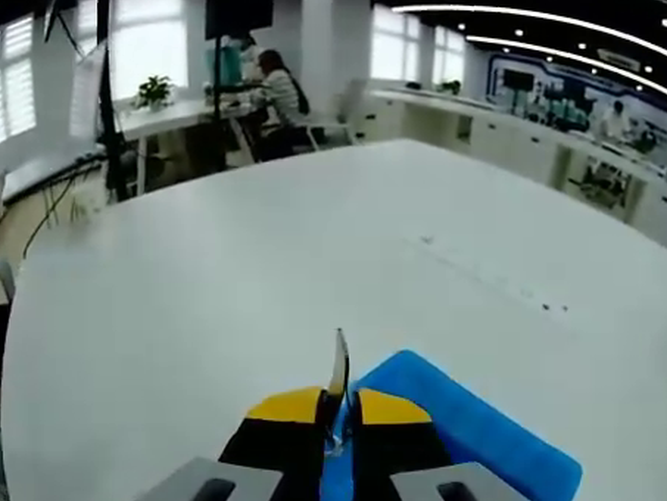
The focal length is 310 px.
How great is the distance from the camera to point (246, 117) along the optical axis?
206.8 cm

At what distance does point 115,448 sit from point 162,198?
1.661 feet

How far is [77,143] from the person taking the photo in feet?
1.495

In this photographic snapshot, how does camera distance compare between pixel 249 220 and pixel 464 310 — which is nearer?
pixel 464 310

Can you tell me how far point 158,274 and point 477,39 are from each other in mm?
6761

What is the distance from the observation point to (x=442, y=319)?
31.2 centimetres

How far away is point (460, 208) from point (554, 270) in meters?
0.223

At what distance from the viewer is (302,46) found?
3.477 m

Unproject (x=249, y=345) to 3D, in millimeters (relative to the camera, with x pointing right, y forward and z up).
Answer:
(-78, 275, -89)

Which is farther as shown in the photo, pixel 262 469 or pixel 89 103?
pixel 89 103

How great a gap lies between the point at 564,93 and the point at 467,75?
220.5 cm

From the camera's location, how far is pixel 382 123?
3015mm

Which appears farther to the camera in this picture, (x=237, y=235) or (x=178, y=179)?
(x=178, y=179)

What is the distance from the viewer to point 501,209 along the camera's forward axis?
56.3 centimetres

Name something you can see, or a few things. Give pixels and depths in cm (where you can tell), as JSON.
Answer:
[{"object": "tweezers", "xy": [336, 370]}, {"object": "container", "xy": [466, 441], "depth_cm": 18.3}]

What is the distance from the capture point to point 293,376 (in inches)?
9.83

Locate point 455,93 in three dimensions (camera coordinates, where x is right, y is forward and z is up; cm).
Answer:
(213.6, 464.5, 272.6)

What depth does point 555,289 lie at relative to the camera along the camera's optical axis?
1.142 ft
